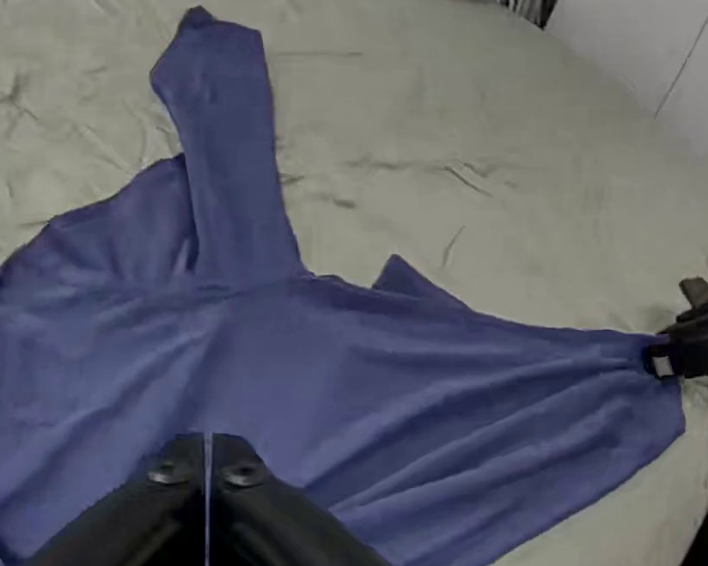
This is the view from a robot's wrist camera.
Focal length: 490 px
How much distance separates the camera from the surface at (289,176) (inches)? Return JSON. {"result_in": 16}
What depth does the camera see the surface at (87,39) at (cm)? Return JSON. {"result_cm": 47}
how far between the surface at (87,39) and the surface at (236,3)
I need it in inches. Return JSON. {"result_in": 11}
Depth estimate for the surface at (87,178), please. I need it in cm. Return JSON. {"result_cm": 34}
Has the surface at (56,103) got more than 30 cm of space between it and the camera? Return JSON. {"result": true}
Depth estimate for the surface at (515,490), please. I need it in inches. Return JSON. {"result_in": 12}
